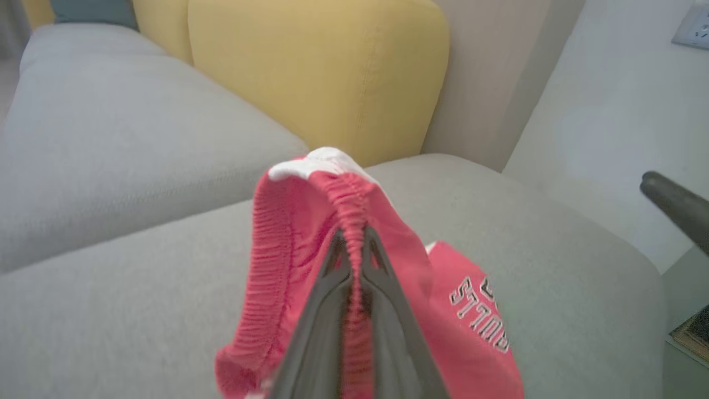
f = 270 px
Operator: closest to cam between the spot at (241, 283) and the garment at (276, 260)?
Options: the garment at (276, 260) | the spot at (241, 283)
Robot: the garment at (276, 260)
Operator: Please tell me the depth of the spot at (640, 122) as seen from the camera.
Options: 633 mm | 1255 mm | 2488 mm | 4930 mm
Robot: 633 mm
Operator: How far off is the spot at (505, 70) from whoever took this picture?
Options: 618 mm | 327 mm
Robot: 618 mm
